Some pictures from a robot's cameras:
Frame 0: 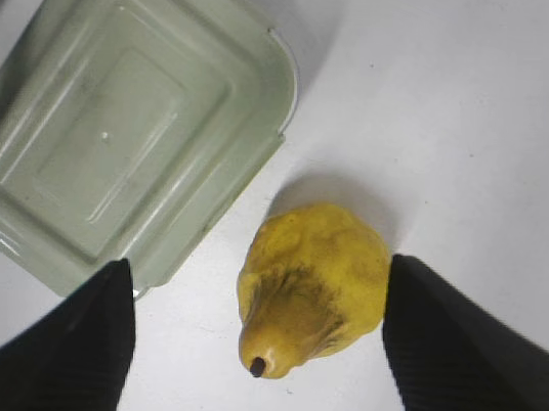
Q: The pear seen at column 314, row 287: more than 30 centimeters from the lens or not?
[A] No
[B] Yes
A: A
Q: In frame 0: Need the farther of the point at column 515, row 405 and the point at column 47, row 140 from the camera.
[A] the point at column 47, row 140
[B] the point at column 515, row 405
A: A
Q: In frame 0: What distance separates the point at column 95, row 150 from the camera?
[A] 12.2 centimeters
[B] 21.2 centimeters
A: B
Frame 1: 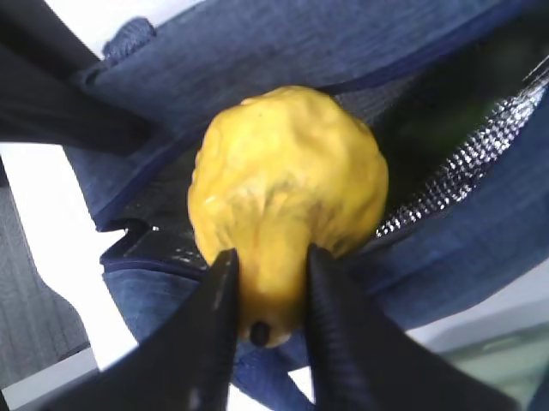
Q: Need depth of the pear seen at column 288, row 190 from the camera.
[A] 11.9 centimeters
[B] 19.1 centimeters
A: A
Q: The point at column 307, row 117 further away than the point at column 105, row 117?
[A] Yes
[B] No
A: B
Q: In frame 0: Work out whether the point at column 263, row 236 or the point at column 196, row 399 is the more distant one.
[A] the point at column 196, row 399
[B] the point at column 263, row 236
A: A
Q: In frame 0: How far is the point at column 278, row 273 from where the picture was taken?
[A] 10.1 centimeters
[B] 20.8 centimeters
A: B
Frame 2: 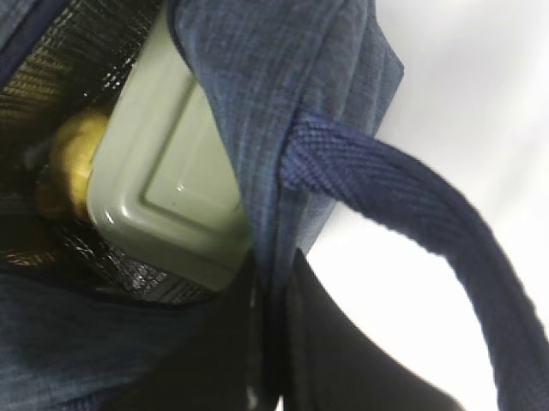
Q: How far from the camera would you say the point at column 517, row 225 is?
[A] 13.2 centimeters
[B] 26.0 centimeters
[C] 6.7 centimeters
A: B
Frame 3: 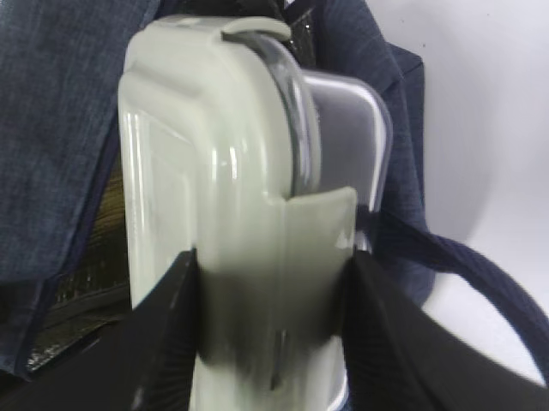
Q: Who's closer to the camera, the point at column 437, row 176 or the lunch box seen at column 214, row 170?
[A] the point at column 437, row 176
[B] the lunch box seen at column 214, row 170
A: B
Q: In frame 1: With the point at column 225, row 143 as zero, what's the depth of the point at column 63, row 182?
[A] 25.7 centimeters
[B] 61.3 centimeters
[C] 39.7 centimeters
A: A
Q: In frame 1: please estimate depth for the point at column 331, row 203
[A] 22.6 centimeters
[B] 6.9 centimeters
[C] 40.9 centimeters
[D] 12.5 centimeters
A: D
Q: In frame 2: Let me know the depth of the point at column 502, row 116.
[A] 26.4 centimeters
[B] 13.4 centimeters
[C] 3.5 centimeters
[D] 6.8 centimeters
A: A
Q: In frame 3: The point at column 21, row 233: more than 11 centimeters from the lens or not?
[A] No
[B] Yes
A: B
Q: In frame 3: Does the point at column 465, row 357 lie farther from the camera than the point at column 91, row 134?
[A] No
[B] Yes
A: A
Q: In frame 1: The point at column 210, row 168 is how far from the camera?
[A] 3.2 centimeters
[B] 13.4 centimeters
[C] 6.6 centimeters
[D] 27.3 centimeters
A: B
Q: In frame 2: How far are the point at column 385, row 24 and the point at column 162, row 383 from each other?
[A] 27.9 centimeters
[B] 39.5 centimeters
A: A
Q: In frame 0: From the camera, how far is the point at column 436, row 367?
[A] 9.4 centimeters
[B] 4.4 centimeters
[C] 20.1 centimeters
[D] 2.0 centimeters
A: A
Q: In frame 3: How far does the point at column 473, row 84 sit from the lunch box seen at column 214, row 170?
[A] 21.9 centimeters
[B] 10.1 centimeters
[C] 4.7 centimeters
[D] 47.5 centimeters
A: A
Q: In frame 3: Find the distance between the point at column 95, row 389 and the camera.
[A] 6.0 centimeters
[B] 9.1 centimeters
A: A
